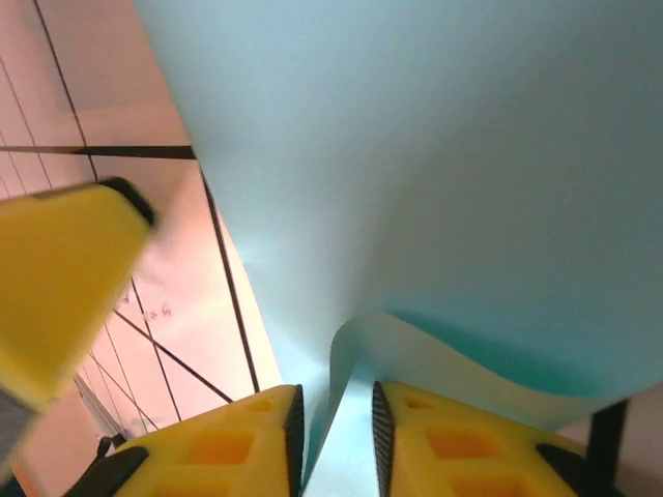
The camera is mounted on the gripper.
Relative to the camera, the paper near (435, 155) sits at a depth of 6.3 cm.
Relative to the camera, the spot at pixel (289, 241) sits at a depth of 9.8 cm.
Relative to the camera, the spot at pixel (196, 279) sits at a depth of 14.5 cm.
